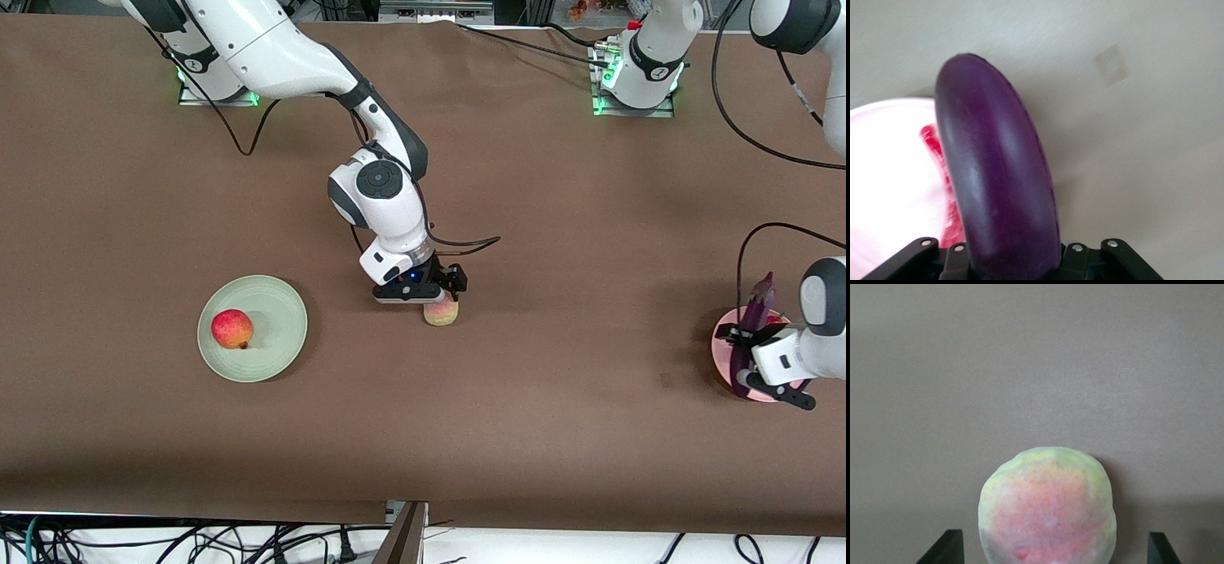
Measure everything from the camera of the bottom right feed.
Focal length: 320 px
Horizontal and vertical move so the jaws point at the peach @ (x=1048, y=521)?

0.3 cm to the left and 1.9 cm up.

